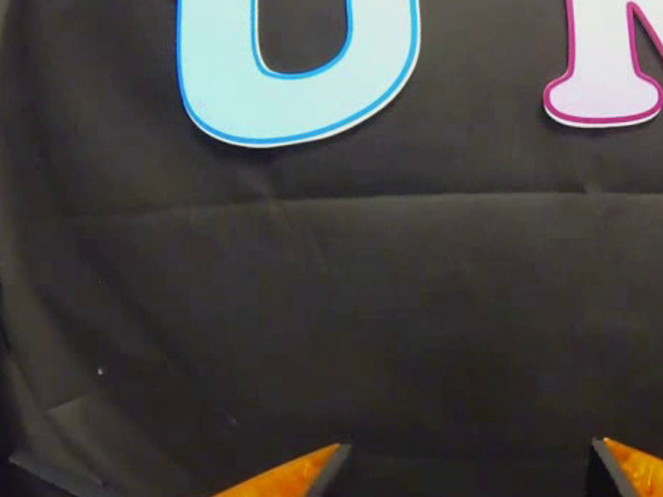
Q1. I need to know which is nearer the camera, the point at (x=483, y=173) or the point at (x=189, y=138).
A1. The point at (x=483, y=173).

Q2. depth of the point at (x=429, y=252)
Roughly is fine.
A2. About 18 inches.

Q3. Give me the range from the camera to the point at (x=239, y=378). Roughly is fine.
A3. About 23 inches.

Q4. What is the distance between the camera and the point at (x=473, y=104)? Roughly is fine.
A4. About 16 inches.

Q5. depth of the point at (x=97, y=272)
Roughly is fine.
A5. About 24 inches.

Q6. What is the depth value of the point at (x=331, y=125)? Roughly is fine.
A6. About 18 inches.

